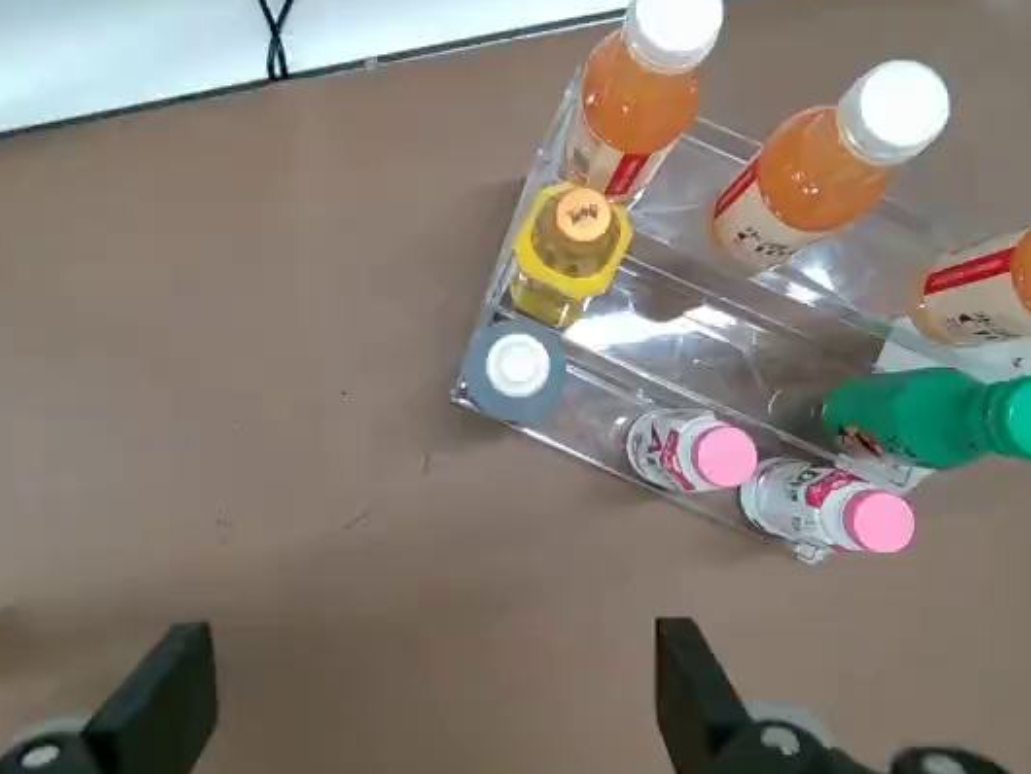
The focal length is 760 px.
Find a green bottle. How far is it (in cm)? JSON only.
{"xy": [932, 417], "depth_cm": 45.5}
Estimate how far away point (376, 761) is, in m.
0.663
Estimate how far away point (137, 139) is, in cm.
71.4
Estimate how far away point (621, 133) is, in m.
0.393
